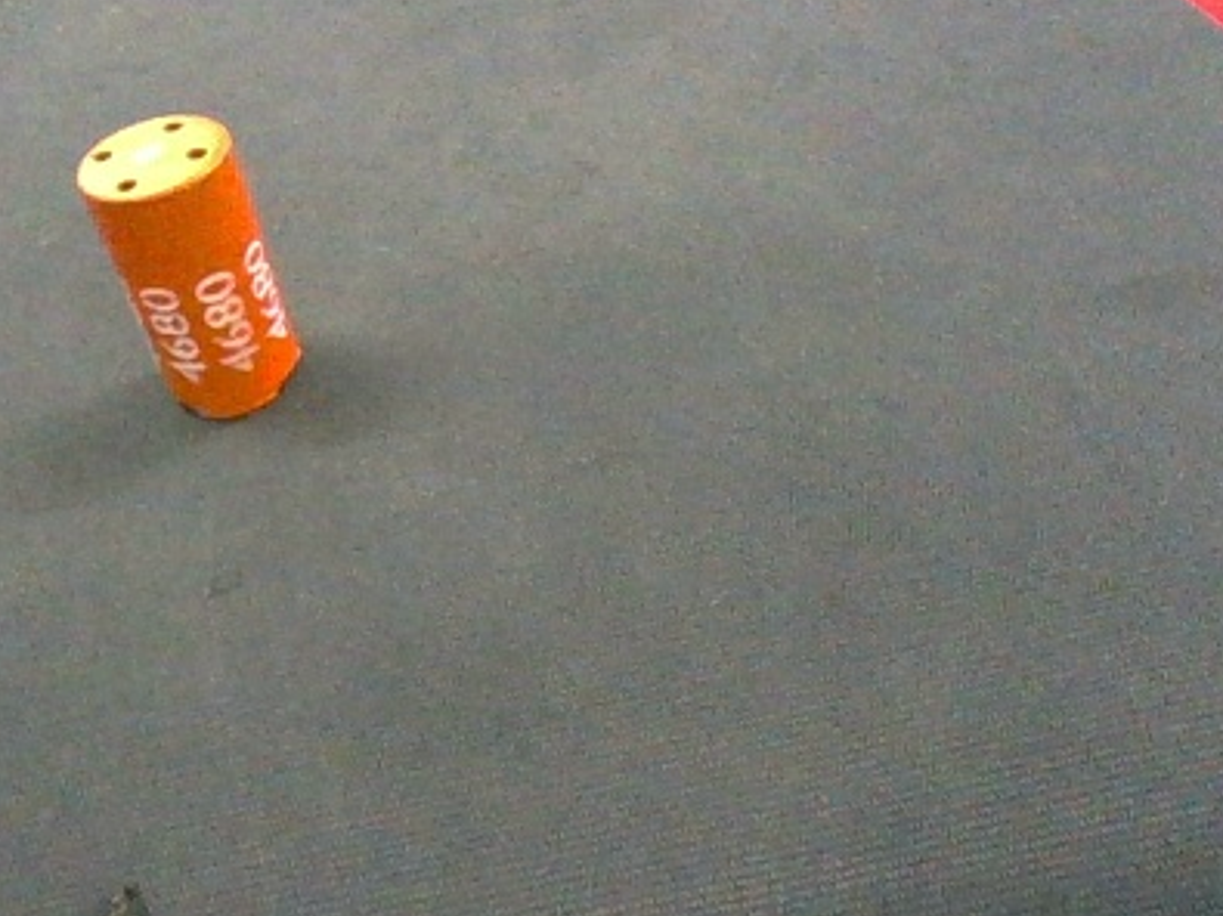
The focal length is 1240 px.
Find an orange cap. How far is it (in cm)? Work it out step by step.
Position in the image: (162, 184)
Edges: (139, 125), (259, 407)
Apparent size = √((259 − 139)² + (407 − 125)²) = 306 px
True size ≈ 8.5 cm
Distance = focal length × true size / apparent size = 1240 × 8.5 / 306 = 34.4 cm
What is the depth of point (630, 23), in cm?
52.3
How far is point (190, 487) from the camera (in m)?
0.365
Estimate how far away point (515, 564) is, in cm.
32.8
